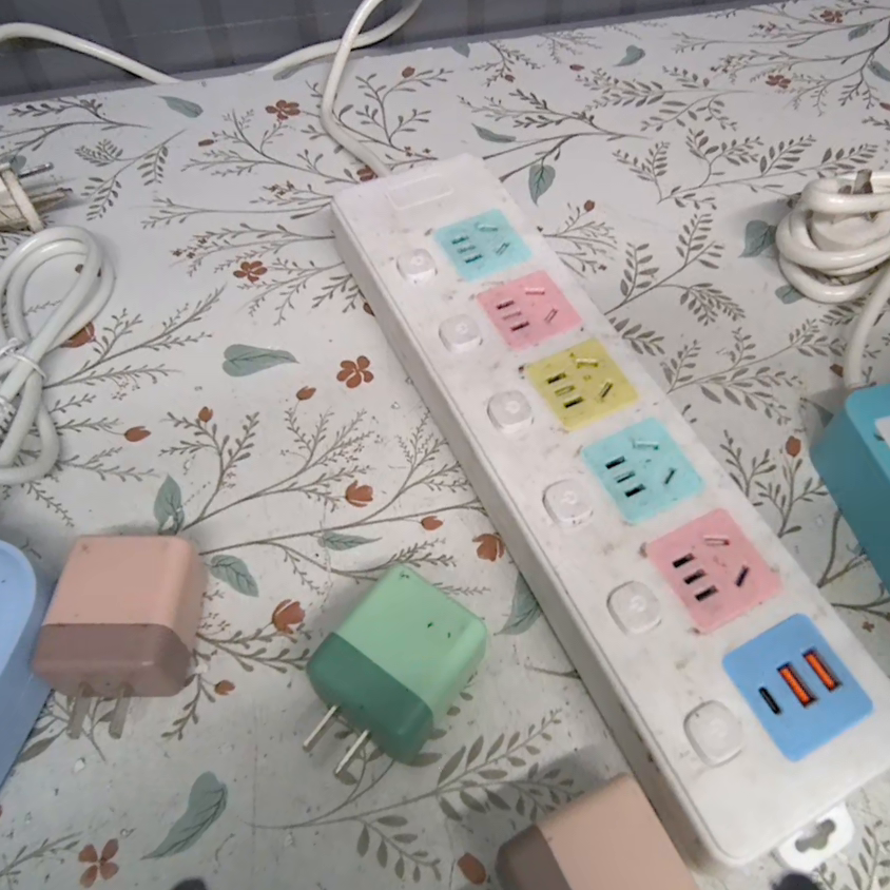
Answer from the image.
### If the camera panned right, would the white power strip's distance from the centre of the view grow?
No

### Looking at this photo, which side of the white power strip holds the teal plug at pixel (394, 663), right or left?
Left

